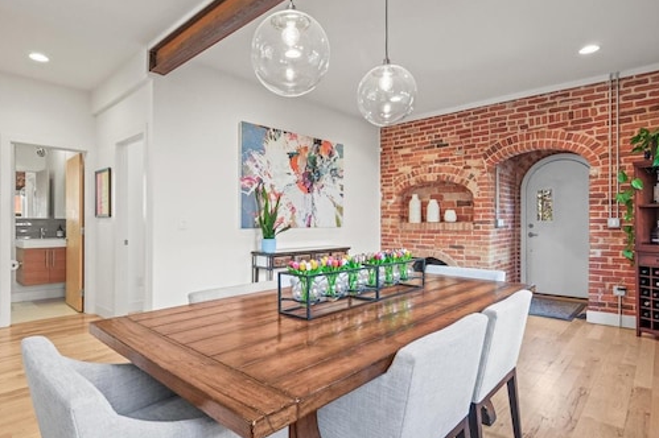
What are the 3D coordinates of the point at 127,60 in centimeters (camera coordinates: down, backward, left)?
(-153, -371, 195)

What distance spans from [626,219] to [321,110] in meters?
3.54

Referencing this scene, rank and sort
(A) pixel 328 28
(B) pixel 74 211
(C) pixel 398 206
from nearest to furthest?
(A) pixel 328 28, (B) pixel 74 211, (C) pixel 398 206

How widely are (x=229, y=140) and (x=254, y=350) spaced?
3175 mm

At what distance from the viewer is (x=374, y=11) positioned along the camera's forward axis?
9.48 ft

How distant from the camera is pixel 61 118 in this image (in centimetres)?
432

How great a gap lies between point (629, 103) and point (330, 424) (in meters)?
4.53

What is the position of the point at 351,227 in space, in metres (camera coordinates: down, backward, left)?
(0.12, -5.53, -0.30)

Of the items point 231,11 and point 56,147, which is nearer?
point 231,11

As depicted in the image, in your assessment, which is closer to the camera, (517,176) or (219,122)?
(219,122)

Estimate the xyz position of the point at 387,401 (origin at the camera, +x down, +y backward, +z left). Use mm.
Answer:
(508, -1096, -159)

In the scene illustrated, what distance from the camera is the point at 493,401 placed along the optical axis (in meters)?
2.50

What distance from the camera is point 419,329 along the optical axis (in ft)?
4.72

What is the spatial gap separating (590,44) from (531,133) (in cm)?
131

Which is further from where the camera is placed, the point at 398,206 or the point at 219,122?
the point at 398,206

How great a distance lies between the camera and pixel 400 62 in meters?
3.83

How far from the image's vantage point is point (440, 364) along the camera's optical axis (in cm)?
115

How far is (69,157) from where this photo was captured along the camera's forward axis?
17.3 ft

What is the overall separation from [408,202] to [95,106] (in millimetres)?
4327

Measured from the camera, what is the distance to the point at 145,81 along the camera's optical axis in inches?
138

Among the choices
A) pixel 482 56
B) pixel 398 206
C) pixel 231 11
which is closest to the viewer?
pixel 231 11

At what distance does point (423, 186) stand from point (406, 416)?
504cm

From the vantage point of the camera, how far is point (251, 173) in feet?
13.7
